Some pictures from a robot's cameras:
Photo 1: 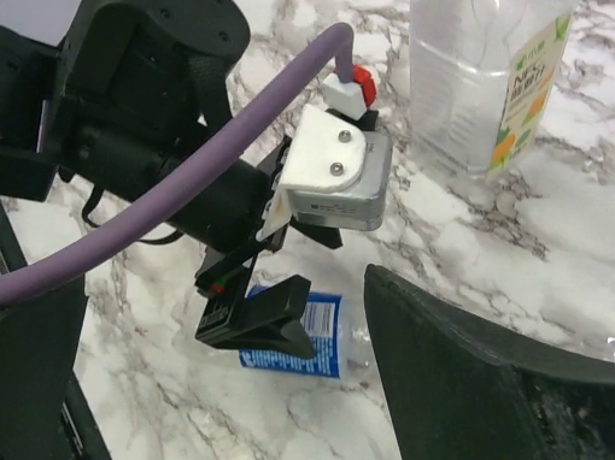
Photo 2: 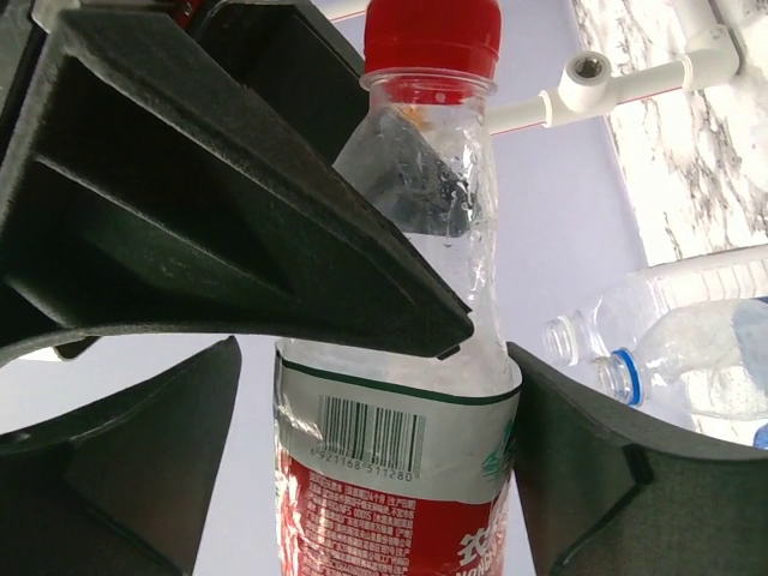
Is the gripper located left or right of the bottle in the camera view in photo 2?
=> left
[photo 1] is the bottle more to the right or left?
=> right
